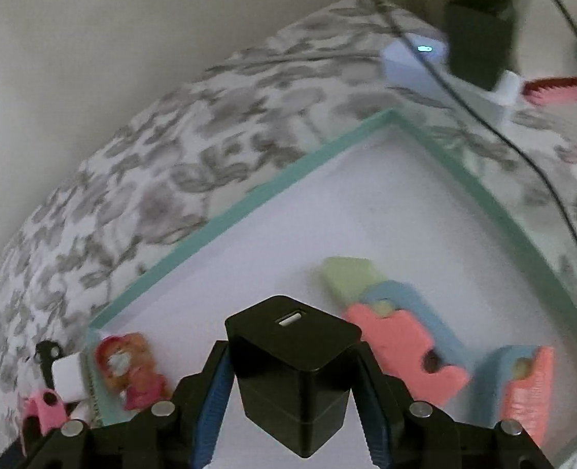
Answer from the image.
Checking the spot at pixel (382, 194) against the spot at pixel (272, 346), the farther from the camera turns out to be the spot at pixel (382, 194).
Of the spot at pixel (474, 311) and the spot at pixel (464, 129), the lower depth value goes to the spot at pixel (474, 311).
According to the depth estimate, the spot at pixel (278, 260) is 203mm from the camera.
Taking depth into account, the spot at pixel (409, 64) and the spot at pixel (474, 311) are 184mm apart.
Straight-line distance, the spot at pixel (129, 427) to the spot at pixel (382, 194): 184mm.
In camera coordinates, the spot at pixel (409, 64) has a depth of 209mm.
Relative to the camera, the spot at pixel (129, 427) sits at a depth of 60mm.
